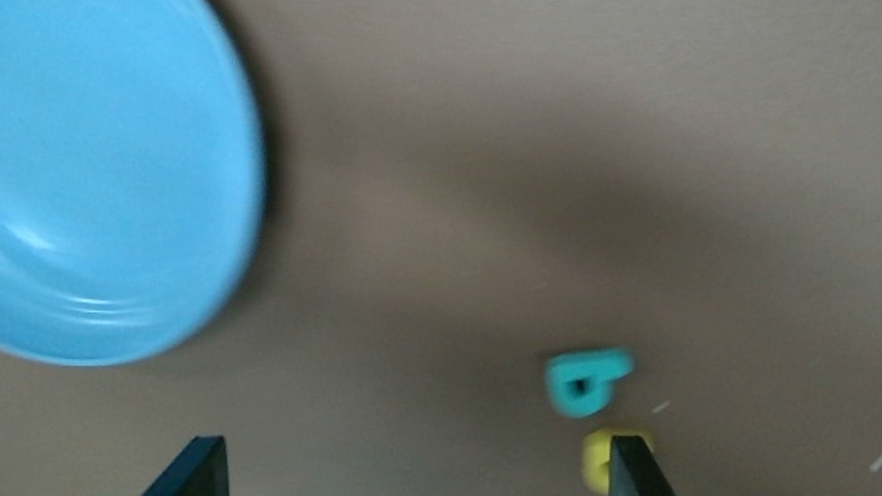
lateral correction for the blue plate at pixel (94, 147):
Left.
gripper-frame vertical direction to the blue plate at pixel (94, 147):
Up.
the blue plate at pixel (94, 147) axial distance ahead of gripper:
12 cm.
